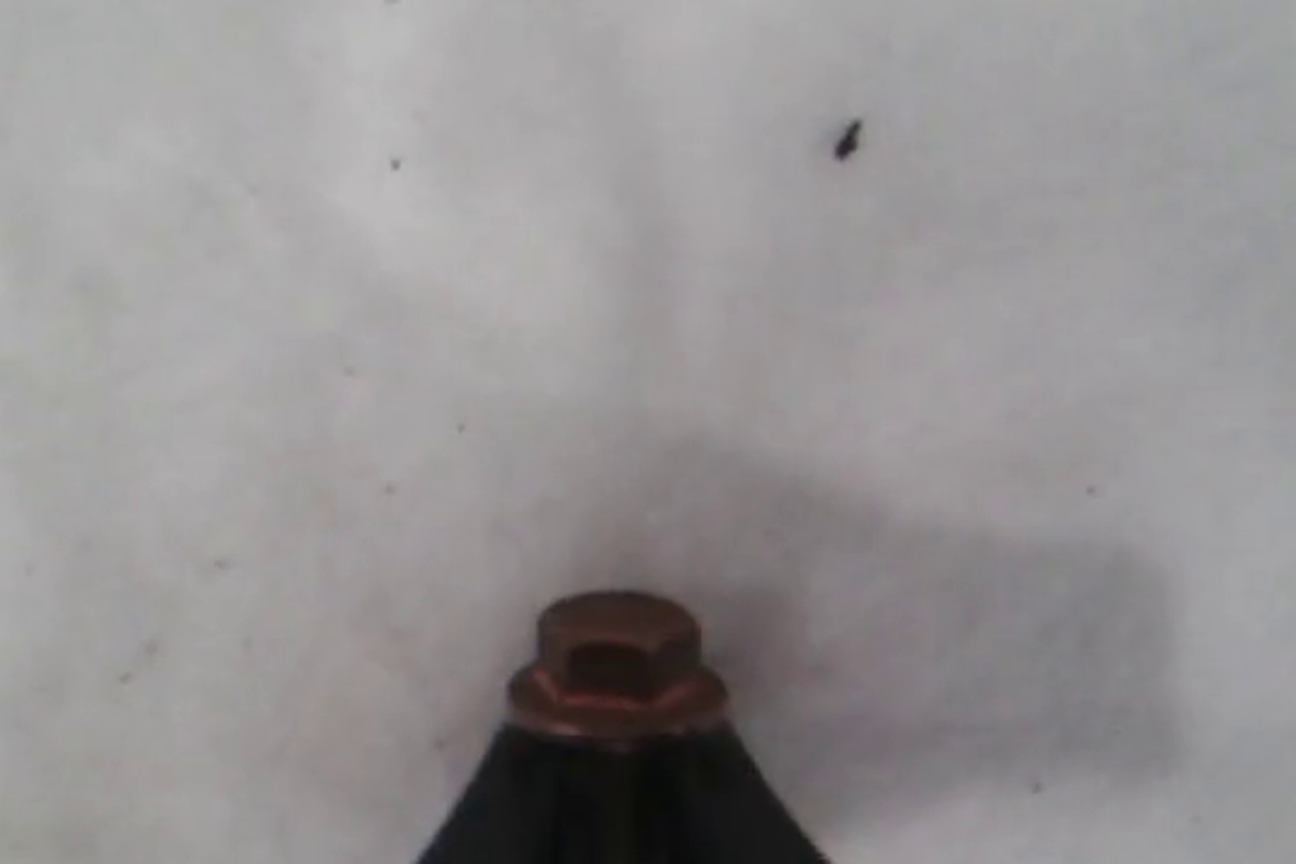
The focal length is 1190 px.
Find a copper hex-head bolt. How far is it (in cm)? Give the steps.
Pixel: (617, 678)
Opposite edges: (525, 669), (707, 669)
Span in the image = 707 − 525 = 182 px
Real span ≈ 1.7 cm
Distance from the camera = focal length × real span / span in the image = 1190 × 1.7 / 182 = 11.1 cm
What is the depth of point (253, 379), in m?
0.117
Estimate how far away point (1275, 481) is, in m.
0.123
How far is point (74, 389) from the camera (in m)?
0.116
